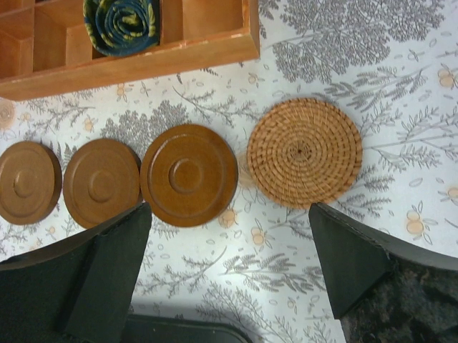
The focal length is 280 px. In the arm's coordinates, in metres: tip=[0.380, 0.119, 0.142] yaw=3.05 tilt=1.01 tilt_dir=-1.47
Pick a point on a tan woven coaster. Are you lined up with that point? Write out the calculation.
Tan woven coaster: pixel (304, 155)
Spot straight below the gripper: (271, 207)
Error right in the image ≈ 0.034 m
Error up in the image ≈ 0.049 m
Image right, in the arm's axes = (cos(yaw), sin(yaw)) = (cos(3.05), sin(3.05)) = (-0.996, 0.091)
Image up, in the arm's axes = (-sin(yaw), cos(yaw)) = (-0.091, -0.996)
Move = error right · image right + error up · image up = 0.034 · (-0.996, 0.091) + 0.049 · (-0.091, -0.996) = (-0.038, -0.046) m
Goal = tip + move = (0.380, 0.119) + (-0.038, -0.046) = (0.342, 0.073) m
Length of the move = √((-0.038)² + (-0.046)²) = 0.060 m
Lined up (within 0.02 m)? 0.060 ≥ 0.02, so no
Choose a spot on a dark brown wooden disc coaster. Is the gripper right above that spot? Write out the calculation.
Dark brown wooden disc coaster: pixel (101, 178)
Spot straight below the gripper: (271, 207)
Error right in the image ≈ -0.197 m
Error up in the image ≈ 0.034 m
Image right, in the arm's axes = (cos(yaw), sin(yaw)) = (cos(3.05), sin(3.05)) = (-0.996, 0.091)
Image up, in the arm's axes = (-sin(yaw), cos(yaw)) = (-0.091, -0.996)
Move = error right · image right + error up · image up = -0.197 · (-0.996, 0.091) + 0.034 · (-0.091, -0.996) = (0.193, -0.052) m
Goal = tip + move = (0.380, 0.119) + (0.193, -0.052) = (0.573, 0.067) m
Length of the move = √(0.193² + (-0.052)²) = 0.200 m
Lined up (within 0.02 m)? 0.200 ≥ 0.02, so no
